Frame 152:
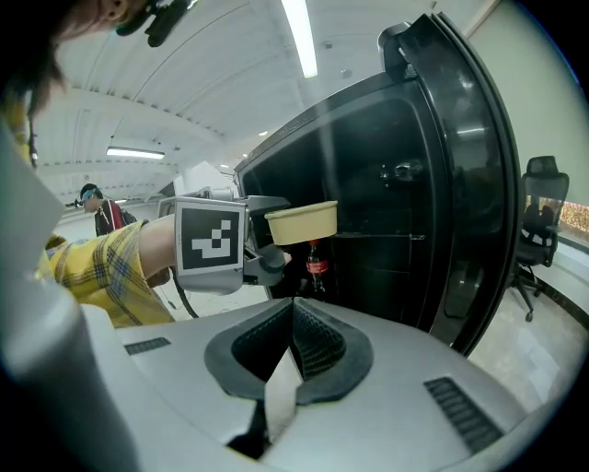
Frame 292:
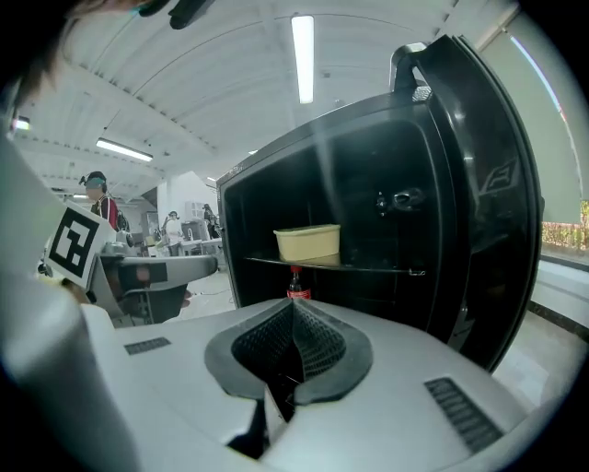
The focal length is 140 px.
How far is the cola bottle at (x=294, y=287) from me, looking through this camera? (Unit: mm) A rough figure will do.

310

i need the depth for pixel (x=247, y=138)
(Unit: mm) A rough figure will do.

2529

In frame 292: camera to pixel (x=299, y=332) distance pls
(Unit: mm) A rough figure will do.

92

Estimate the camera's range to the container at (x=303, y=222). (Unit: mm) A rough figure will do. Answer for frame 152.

177

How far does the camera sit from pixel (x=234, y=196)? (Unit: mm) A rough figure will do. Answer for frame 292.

264

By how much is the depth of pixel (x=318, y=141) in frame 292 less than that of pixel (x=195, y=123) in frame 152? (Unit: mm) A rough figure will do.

1694

